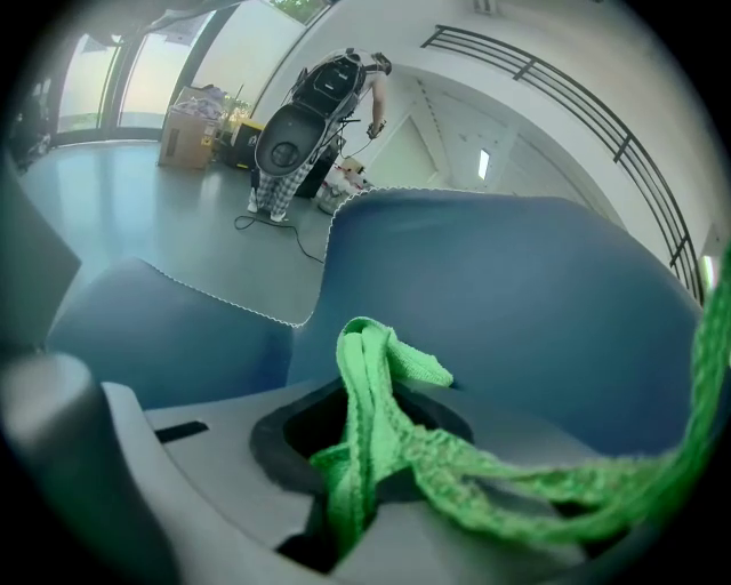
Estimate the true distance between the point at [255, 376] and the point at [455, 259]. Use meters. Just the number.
0.295
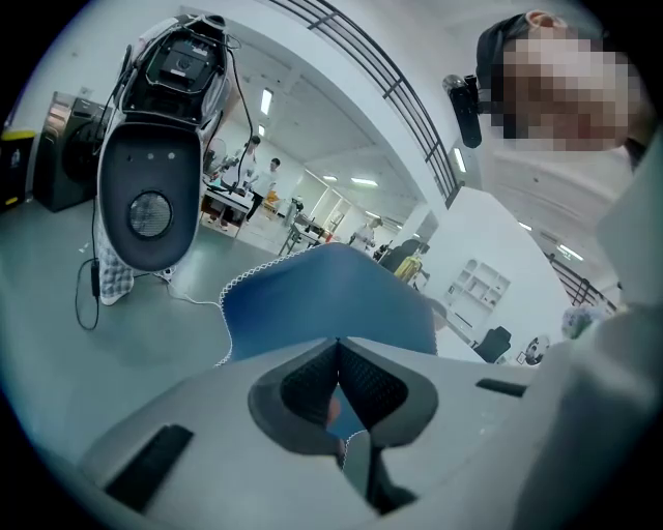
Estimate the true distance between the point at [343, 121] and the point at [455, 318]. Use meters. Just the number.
4.262
